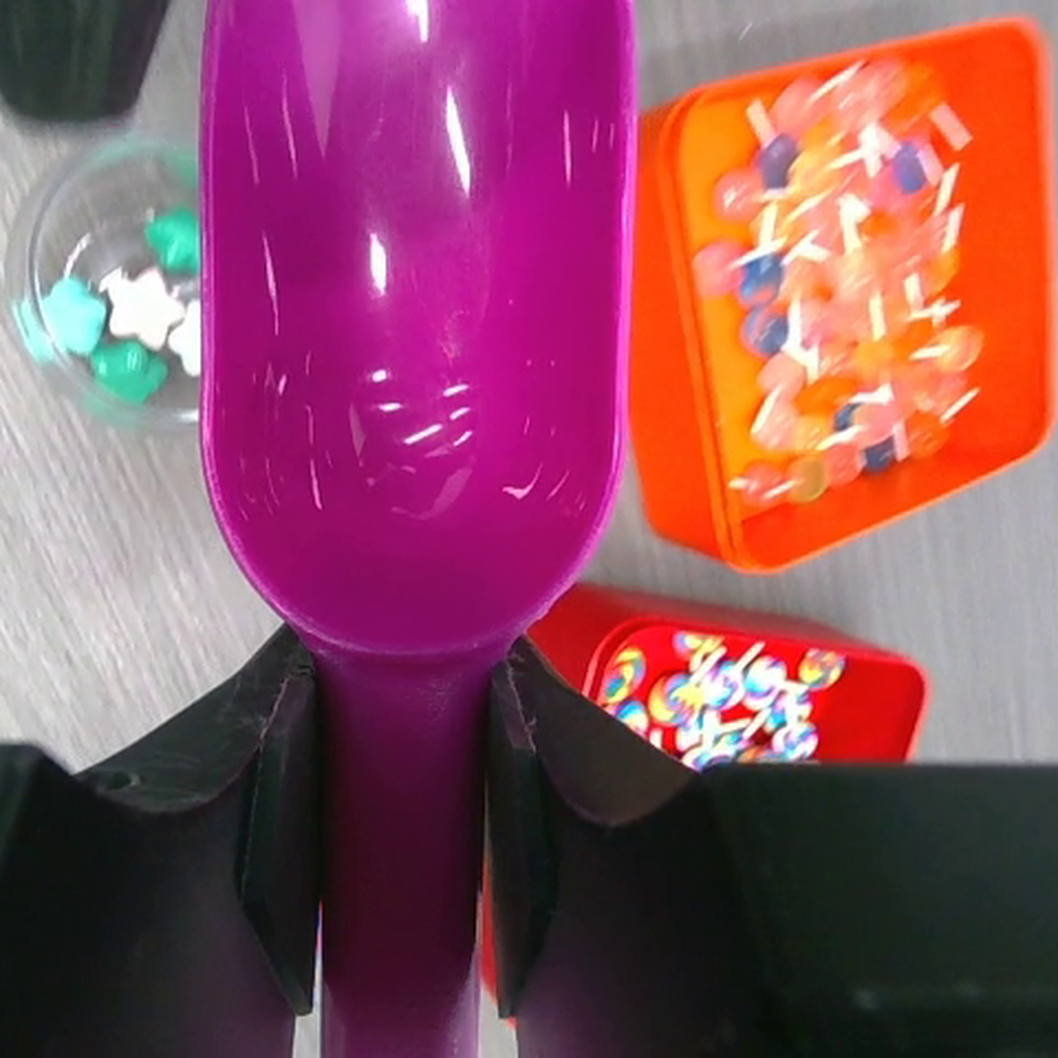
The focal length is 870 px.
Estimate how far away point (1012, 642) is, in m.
0.50
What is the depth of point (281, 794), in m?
0.08
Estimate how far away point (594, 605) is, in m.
0.35
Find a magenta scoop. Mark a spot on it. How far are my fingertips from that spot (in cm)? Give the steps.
Where the fingertips would meet: pixel (408, 633), depth ≈ 14.9 cm
Magenta scoop: pixel (413, 333), depth ≈ 13.5 cm
Forward = object depth - fingertip depth = 13.5 - 14.9 = -1.4 cm
Right of the fingertips ≈ 0.1 cm
Down from the fingertips ≈ -4.8 cm
Total distance = √(forward² + right² + down²) = √((-1.4)² + 0.1² + (-4.8)²) = 5.0 cm
